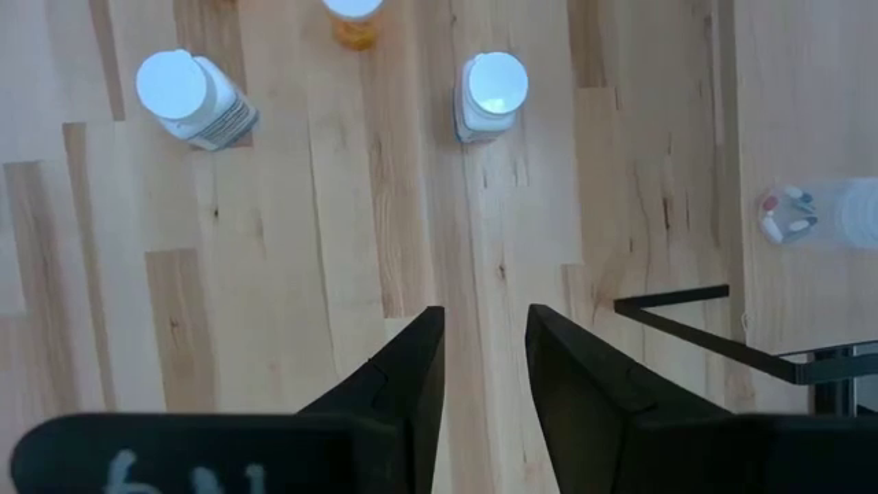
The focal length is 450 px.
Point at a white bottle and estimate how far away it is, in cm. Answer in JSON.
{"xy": [196, 102], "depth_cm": 26.1}
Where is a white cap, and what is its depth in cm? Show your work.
Location: (498, 74)
Edges: (497, 52), (497, 114)
Span in the image = 114 − 52 = 62 px
True span ≈ 3.8 cm
Distance = focal length × true span ÷ span in the image = 450 × 3.8 ÷ 62 = 27.6 cm
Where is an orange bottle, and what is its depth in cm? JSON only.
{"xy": [361, 41], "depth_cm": 33.7}
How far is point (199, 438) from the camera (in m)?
0.035
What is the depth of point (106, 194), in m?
0.334
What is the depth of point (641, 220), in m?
0.390
